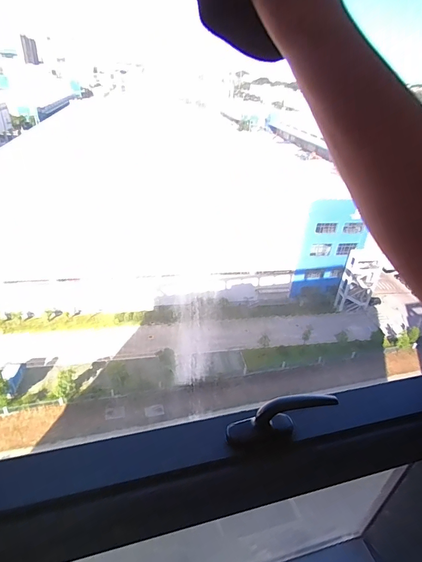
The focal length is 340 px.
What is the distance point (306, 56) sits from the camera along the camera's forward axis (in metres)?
0.203

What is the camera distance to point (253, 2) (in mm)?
191

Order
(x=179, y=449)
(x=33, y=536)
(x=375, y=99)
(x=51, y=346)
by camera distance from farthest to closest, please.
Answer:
(x=51, y=346) > (x=179, y=449) > (x=33, y=536) > (x=375, y=99)

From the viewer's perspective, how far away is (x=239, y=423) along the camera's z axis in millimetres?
417

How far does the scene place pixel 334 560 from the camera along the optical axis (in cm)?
74.5

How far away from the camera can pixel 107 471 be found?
18.59 inches

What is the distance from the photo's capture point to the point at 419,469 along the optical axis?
626mm

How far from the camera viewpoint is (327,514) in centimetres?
76.0

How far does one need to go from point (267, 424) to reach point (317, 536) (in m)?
0.552

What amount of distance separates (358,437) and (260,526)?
0.476m

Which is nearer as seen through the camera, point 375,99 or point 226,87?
point 375,99

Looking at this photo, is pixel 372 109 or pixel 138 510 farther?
pixel 138 510

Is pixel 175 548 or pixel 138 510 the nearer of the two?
pixel 138 510

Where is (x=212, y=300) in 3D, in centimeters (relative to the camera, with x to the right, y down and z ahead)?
(0.1, 2.1, 36.8)

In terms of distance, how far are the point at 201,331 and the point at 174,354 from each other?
0.044m

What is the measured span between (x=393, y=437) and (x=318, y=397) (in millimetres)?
152

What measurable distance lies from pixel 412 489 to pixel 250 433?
466 mm

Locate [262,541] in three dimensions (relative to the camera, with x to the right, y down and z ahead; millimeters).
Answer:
(119, 595, 770)

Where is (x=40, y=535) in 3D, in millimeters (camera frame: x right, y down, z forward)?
(-184, 275, 364)

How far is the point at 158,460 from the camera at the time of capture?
0.488 m

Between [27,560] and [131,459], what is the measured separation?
0.151m

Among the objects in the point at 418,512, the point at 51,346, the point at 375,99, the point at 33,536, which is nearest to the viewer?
the point at 375,99

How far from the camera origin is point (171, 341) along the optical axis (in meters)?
0.383
